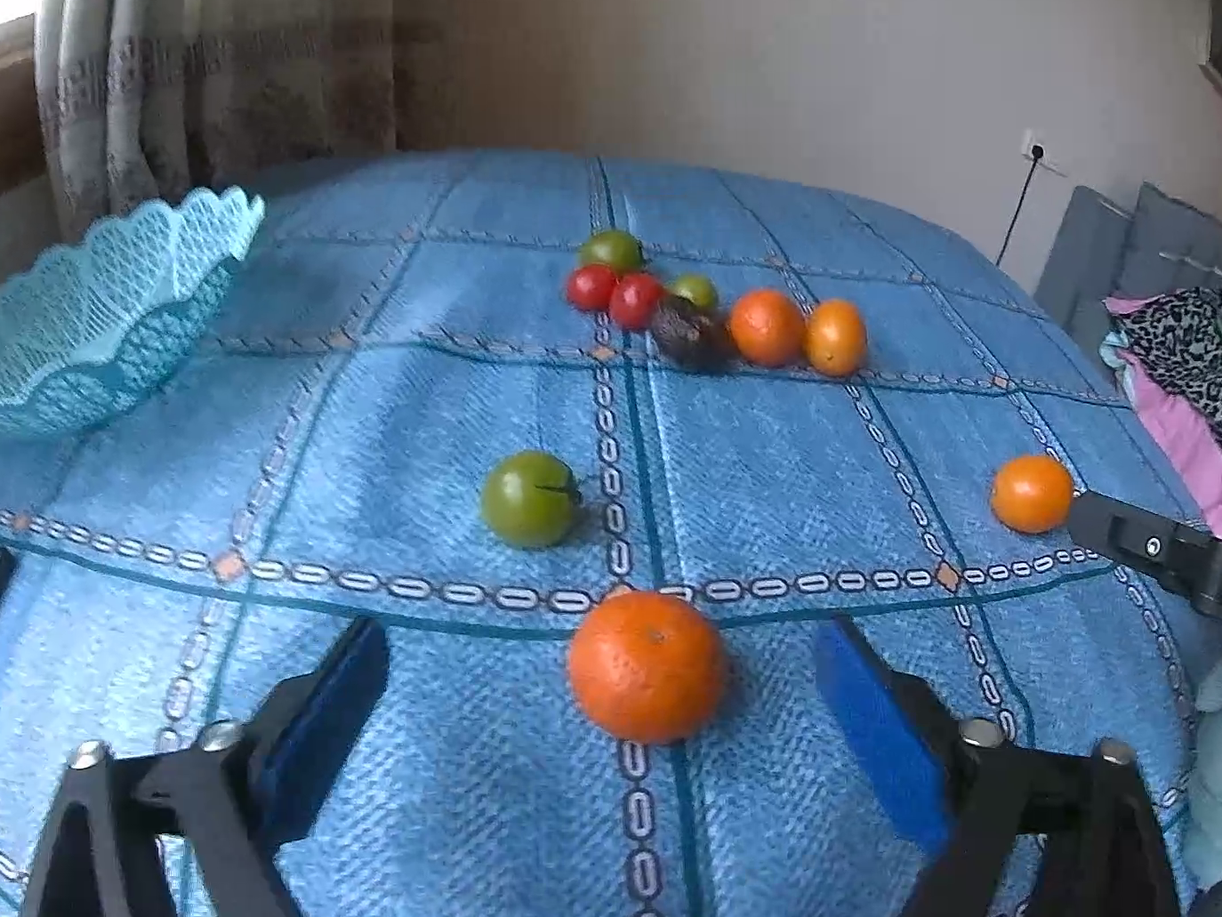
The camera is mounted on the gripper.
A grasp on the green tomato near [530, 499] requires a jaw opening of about 3.0 centimetres.
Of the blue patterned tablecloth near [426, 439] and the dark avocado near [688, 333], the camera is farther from the dark avocado.
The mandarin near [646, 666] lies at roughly 11.6 centimetres from the camera.
